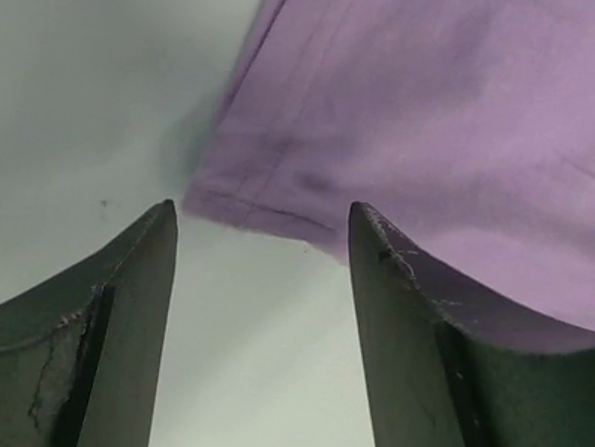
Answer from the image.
Query: How far do I need to slide sideways to line up with the cloth at (493, 51)? Use cm.
Result: right: 8 cm
Query: Would the gripper still be short of the cloth at (493, 51) after advancing 3 cm in the direction it points? Write 1 for yes and 0 for no.
Result: 1
